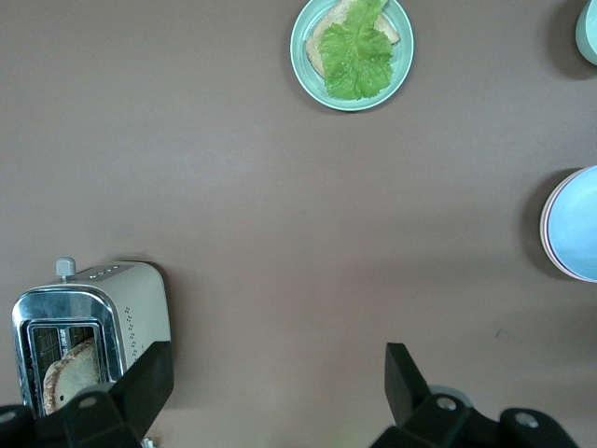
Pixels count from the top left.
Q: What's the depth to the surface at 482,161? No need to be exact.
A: About 61cm.
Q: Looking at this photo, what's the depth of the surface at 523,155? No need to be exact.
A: About 61cm.
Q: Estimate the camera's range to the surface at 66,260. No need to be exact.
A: About 54cm.
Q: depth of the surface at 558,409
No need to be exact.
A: About 66cm.
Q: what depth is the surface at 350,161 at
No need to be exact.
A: About 62cm.
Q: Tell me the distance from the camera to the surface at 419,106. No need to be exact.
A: About 61cm.
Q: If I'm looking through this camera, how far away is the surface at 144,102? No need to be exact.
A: About 62cm.
